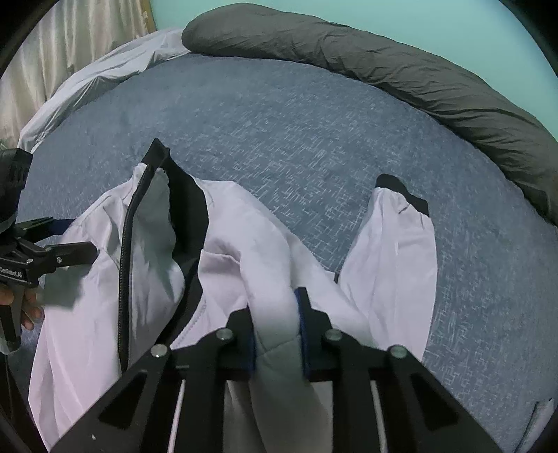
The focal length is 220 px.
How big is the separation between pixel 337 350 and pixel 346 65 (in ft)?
2.280

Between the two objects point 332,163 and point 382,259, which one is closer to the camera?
point 382,259

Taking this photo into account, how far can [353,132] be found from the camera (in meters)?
0.342

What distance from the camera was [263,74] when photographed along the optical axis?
1.524 ft

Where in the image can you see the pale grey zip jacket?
[244, 244]

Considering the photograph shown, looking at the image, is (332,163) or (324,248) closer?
(324,248)

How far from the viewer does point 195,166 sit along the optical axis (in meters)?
0.287

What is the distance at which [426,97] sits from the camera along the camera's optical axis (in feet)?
1.261

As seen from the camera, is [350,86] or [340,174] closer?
[340,174]

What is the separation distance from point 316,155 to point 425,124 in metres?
0.384

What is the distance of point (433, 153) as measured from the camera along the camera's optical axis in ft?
1.114

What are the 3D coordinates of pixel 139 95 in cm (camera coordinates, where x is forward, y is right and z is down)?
(45.7, -43.2, -45.0)

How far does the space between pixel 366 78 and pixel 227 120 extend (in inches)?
17.35

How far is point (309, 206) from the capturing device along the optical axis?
0.257 m

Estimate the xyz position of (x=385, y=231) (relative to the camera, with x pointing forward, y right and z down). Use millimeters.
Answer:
(214, 120, -8)

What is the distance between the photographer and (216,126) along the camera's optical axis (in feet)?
1.108

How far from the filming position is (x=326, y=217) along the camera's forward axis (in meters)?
0.250

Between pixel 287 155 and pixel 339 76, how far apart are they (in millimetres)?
424
